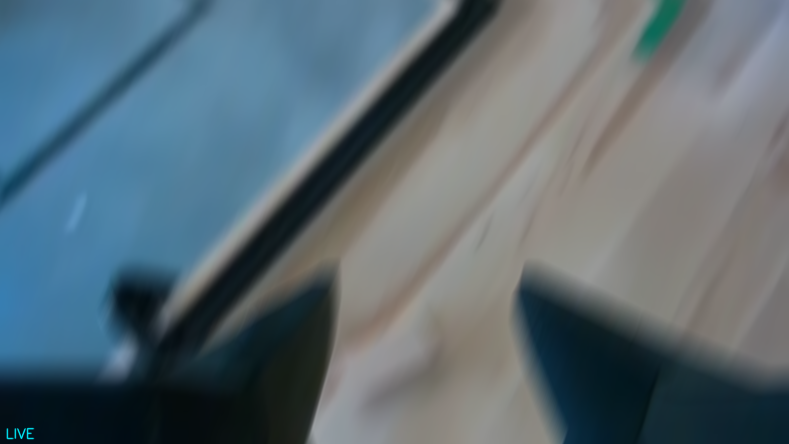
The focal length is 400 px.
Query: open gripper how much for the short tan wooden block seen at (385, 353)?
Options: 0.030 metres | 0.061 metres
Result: 0.030 metres
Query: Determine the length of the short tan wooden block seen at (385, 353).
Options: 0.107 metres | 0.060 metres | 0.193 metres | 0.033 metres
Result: 0.060 metres
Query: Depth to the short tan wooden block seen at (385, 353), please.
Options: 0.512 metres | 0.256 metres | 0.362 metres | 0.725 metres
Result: 0.256 metres
